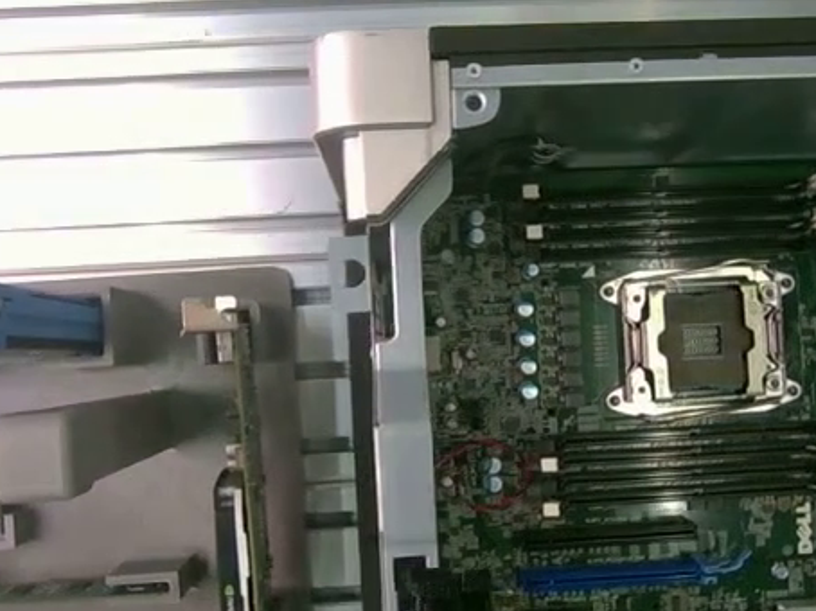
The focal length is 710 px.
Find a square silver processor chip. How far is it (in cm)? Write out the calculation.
Location: (703, 345)
Opposite edges: (624, 345), (782, 335)
Span in pixels = √((782 − 624)² + (345 − 335)²) = 158 px
Actual span ≈ 8.3 cm
Distance from the camera = focal length × actual span ÷ span in pixels = 710 × 8.3 ÷ 158 = 37.3 cm
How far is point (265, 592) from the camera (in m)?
0.309
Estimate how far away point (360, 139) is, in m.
0.215
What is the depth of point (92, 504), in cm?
36.4
